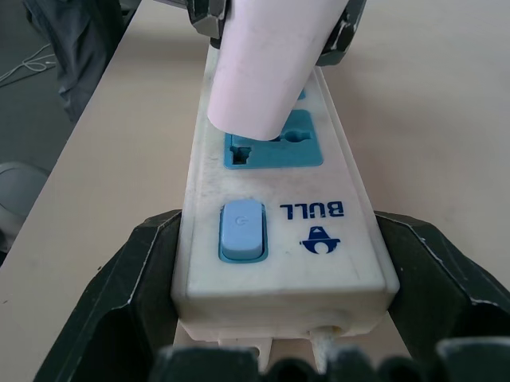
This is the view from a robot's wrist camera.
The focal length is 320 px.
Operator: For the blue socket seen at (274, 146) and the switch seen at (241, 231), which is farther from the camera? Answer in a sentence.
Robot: Between the blue socket seen at (274, 146) and the switch seen at (241, 231), the more distant from the lens is the blue socket.
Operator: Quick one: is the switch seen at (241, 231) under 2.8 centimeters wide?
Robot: Yes.
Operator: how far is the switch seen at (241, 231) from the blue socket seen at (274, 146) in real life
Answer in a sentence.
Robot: The actual distance between the blue socket seen at (274, 146) and the switch seen at (241, 231) is close to 3.7 centimeters.
